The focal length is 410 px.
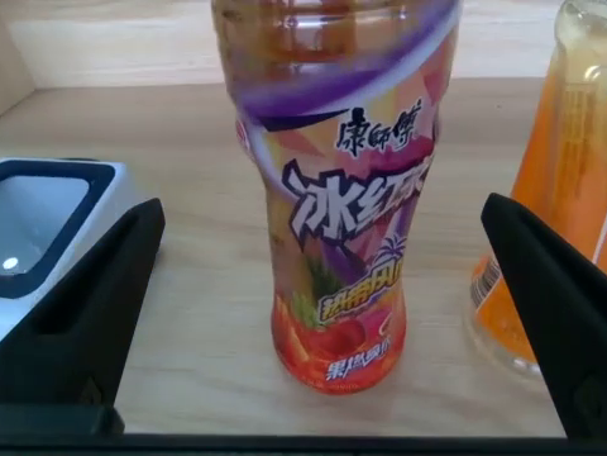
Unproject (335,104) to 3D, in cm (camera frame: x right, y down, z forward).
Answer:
(0.7, -2.8, 9.3)

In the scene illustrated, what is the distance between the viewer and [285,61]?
0.091 m

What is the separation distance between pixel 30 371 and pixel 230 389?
0.152 m

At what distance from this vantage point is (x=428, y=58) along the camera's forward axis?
9.2 centimetres

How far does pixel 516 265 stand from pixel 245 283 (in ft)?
0.589

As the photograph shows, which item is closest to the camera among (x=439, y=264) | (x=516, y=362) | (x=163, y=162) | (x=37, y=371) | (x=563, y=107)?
(x=37, y=371)

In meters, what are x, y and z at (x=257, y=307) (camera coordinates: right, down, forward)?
(-0.028, 0.047, 0.245)

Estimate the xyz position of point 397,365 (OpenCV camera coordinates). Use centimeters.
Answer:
(4.8, 7.0, 21.2)

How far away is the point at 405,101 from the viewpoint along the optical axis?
0.096 meters

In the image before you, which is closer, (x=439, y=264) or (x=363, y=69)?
(x=363, y=69)

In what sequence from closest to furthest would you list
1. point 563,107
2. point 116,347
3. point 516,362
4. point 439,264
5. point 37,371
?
point 37,371
point 116,347
point 563,107
point 516,362
point 439,264

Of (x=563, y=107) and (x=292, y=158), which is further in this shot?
(x=563, y=107)

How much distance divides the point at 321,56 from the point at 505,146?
31.3cm

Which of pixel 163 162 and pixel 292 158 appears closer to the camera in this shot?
pixel 292 158

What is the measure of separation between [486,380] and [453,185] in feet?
0.524

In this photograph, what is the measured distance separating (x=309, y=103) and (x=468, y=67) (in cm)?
36.0

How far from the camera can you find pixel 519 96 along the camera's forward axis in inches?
15.59

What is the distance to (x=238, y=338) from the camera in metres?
0.229

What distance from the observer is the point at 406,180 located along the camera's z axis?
11.3 centimetres

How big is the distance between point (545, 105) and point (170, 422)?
8.14 inches

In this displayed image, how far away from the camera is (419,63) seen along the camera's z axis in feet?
0.300

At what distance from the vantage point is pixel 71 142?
1.339 feet

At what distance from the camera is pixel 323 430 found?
18.9 cm
